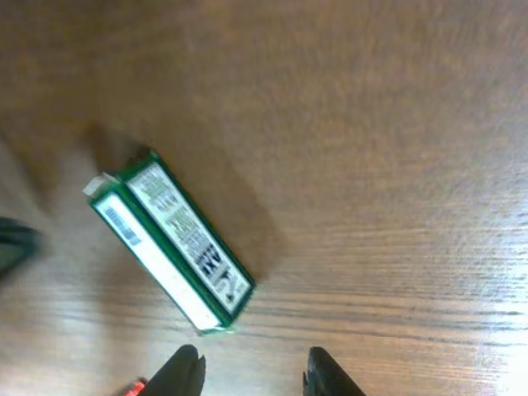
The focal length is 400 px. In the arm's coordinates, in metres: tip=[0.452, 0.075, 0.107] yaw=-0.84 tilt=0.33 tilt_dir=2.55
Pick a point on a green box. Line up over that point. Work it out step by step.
Green box: pixel (148, 209)
Where the gripper would land: (326, 185)
Offset right in the image ≈ -0.081 m
Offset up in the image ≈ -0.014 m
Image right, in the arm's axes = (cos(yaw), sin(yaw)) = (cos(-0.84), sin(-0.84)) = (0.667, -0.745)
Image up, in the arm's axes = (-sin(yaw), cos(yaw)) = (0.745, 0.667)
Move = offset right × image right + offset up × image up = -0.081 × (0.667, -0.745) + (-0.014) × (0.745, 0.667) = (-0.064, 0.051) m
Goal = tip + move = (0.452, 0.075) + (-0.064, 0.051) = (0.388, 0.126) m
Length of the move = √((-0.064)² + 0.051²) = 0.082 m
Lined up already (within 0.02 m)? 0.082 ≥ 0.02, so no
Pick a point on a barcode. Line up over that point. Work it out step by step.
Barcode: pixel (115, 219)
Where the gripper would land: (326, 185)
Offset right in the image ≈ -0.094 m
Offset up in the image ≈ -0.016 m
Image right, in the arm's axes = (cos(yaw), sin(yaw)) = (cos(-0.84), sin(-0.84)) = (0.667, -0.745)
Image up, in the arm's axes = (-sin(yaw), cos(yaw)) = (0.745, 0.667)
Move = offset right × image right + offset up × image up = -0.094 × (0.667, -0.745) + (-0.016) × (0.745, 0.667) = (-0.075, 0.059) m
Goal = tip + move = (0.452, 0.075) + (-0.075, 0.059) = (0.377, 0.134) m
Length of the move = √((-0.075)² + 0.059²) = 0.095 m
Lined up already (within 0.02 m)? 0.095 ≥ 0.02, so no
